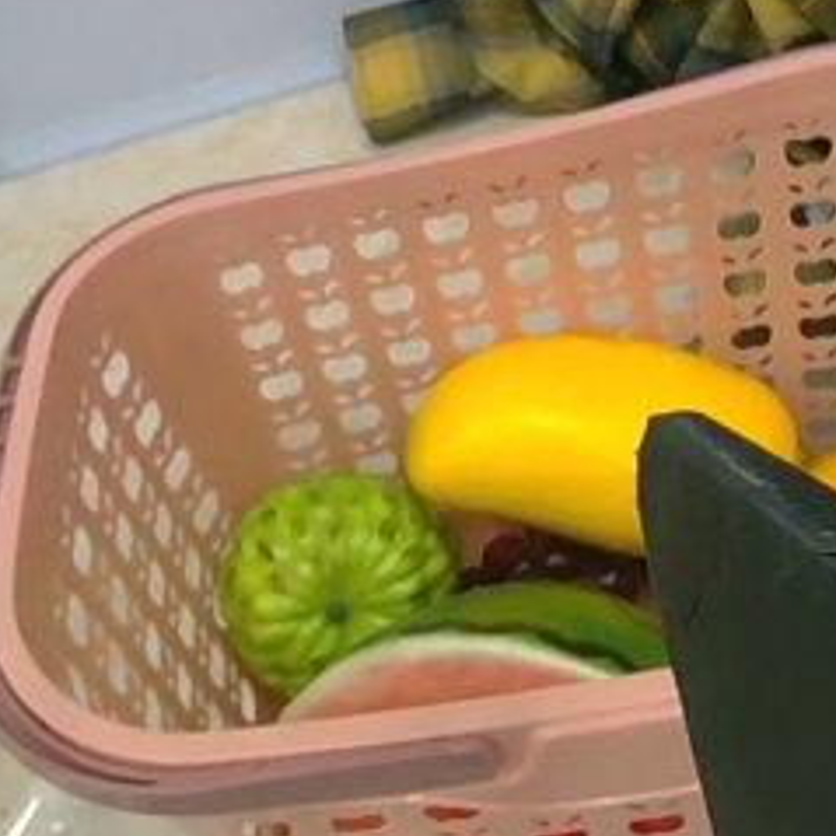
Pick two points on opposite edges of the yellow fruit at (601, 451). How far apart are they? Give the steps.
True size ≈ 6.4 cm
Opposite edges: (579, 538), (630, 341)
Size in the image = √((630 − 579)² + (538 − 341)²) = 203 px
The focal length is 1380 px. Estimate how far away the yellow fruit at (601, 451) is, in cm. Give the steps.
Distance from the camera = focal length × true size ÷ size in the image = 1380 × 6.4 ÷ 203 = 43.5 cm
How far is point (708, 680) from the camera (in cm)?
12.4
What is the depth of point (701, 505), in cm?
12.7
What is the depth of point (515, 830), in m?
0.315
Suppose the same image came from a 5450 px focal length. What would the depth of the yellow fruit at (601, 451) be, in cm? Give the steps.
Distance from the camera = focal length × true size ÷ size in the image = 5450 × 6.4 ÷ 203 = 171.8 cm
